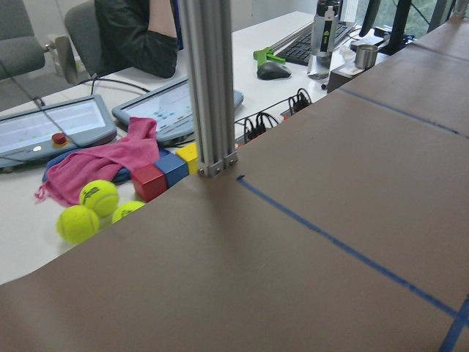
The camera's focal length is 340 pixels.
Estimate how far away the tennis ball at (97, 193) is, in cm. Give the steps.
True size ≈ 6.6 cm
Endpoints: (85, 186), (116, 206)
Apparent size = √((116 - 85)² + (206 - 186)²) = 37 px
Depth = focal length · true size / apparent size = 340 · 6.6 / 37 = 60.6 cm
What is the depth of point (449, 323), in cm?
36.8
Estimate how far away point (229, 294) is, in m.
0.394
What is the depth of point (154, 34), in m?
1.016
